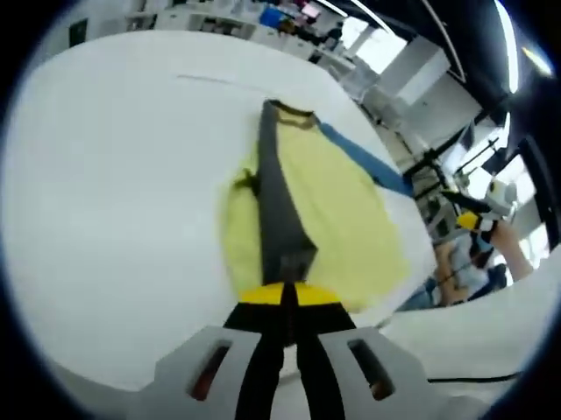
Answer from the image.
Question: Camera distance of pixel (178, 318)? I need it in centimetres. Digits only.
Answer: 13.7

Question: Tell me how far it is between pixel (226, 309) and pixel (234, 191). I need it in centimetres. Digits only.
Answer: 14.7

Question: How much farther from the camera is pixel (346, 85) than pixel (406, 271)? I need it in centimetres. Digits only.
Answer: 142.2

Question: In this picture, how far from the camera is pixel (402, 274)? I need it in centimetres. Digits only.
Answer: 33.0

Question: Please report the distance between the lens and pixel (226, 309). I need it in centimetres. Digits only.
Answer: 16.6

